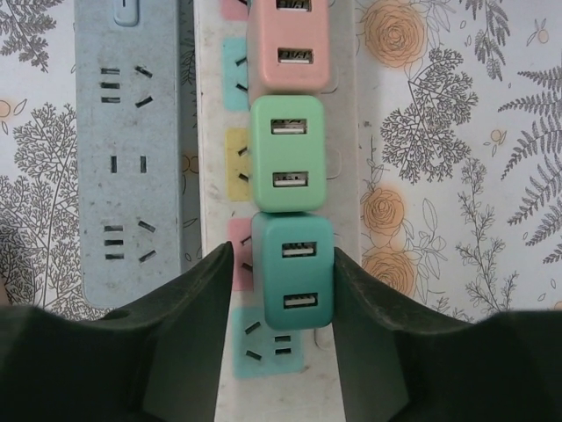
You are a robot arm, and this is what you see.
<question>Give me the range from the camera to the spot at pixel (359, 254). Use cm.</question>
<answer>17.4</answer>
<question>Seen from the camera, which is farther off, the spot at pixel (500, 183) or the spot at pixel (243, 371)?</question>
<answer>spot at pixel (500, 183)</answer>
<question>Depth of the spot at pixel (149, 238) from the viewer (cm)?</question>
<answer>15.7</answer>
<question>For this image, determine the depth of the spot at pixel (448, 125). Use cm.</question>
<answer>21.3</answer>
